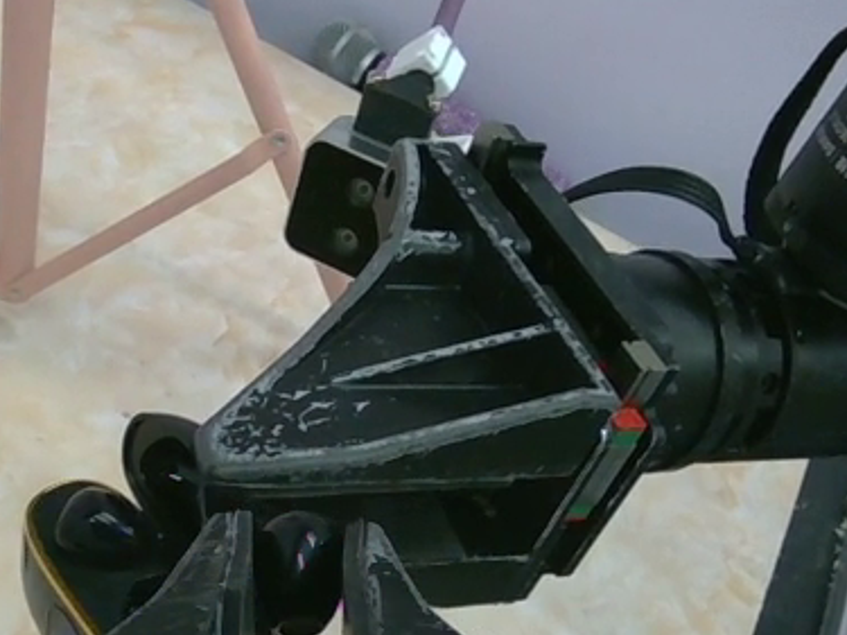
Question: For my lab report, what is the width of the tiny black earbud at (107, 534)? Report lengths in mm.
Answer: 19mm

